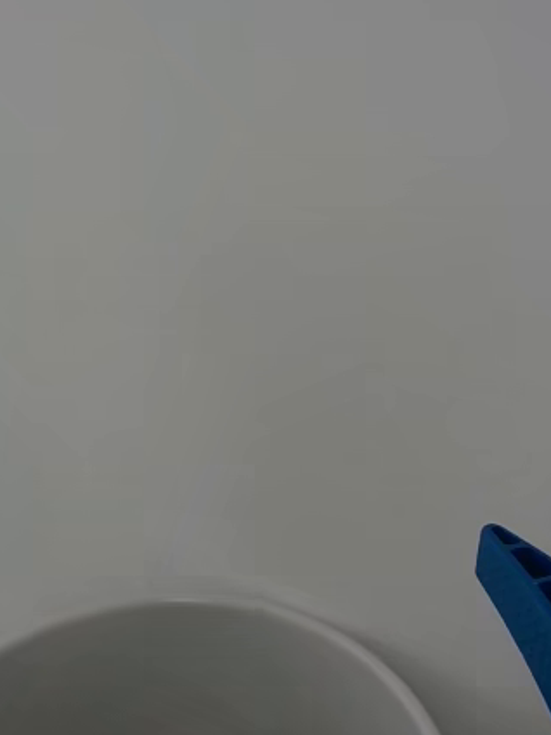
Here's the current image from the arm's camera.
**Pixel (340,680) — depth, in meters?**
about 0.283 meters

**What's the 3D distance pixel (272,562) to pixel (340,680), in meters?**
about 0.058 meters

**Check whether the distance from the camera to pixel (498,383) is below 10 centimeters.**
no

